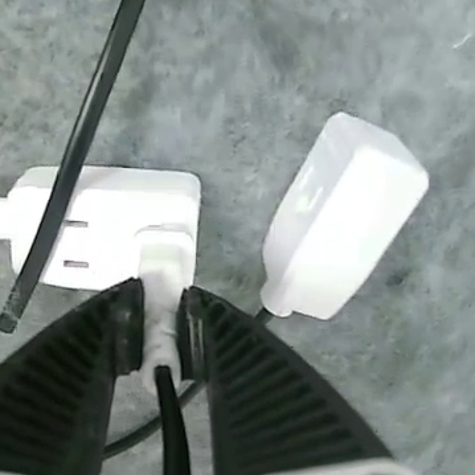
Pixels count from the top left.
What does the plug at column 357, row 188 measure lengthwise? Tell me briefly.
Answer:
Somewhere around 57 mm.
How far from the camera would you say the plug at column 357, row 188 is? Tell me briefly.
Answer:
It's 146 mm away.
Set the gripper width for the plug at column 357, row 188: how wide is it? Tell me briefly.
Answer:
Looks like 31 mm.
